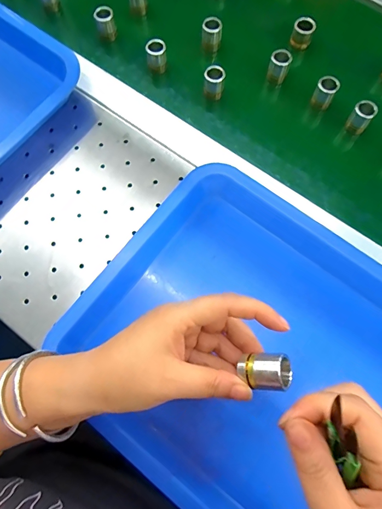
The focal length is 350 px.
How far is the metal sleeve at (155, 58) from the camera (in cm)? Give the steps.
Edge pixels: (155, 38), (156, 73)
Physical span ≈ 4.3 cm
Apparent span = √((156 − 155)² + (73 − 38)²) = 35 px
Depth = focal length × physical span / apparent span = 350 × 4.3 / 35 = 43.0 cm
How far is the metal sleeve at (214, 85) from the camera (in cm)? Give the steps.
Edge pixels: (216, 64), (210, 99)
Physical span ≈ 4.1 cm
Apparent span = √((216 − 210)² + (99 − 64)²) = 36 px
Depth = focal length × physical span / apparent span = 350 × 4.1 / 36 = 39.9 cm
